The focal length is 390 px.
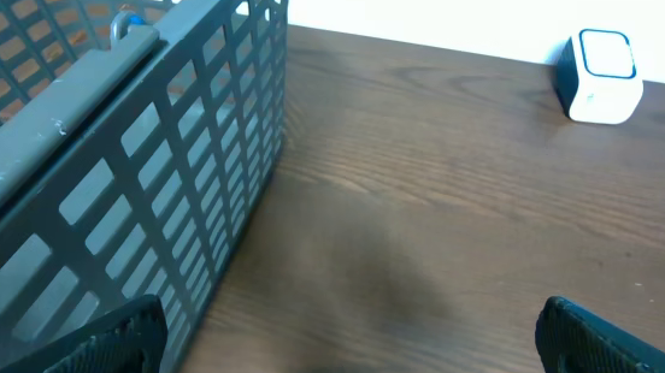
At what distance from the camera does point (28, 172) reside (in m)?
0.106

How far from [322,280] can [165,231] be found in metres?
0.183

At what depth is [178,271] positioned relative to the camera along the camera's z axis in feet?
0.854

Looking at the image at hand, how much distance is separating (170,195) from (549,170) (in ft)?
1.475

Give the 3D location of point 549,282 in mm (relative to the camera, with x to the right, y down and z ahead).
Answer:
(220, 97, 387)

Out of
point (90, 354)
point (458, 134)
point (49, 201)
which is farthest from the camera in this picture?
point (458, 134)

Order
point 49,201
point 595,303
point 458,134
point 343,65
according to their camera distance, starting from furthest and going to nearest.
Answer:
point 343,65 > point 458,134 > point 595,303 > point 49,201

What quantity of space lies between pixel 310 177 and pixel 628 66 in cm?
45.9

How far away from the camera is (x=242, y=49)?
10.45 inches

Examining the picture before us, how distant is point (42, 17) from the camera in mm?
392

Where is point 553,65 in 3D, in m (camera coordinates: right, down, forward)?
(0.369, -0.202, 0.631)

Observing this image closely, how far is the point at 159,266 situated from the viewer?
8.99 inches

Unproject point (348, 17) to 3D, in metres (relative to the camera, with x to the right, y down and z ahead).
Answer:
(0.028, -0.288, 0.659)

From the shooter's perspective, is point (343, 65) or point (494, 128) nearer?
point (494, 128)

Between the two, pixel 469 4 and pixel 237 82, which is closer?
pixel 237 82

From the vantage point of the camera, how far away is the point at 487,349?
0.345 metres

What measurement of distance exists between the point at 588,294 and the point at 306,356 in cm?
28.4

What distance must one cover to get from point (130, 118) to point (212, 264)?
208mm

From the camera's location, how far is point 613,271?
1.296ft

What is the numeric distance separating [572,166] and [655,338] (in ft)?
0.707

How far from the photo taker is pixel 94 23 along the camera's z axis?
0.434 meters

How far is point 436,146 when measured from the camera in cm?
50.4

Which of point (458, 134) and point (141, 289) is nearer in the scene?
point (141, 289)
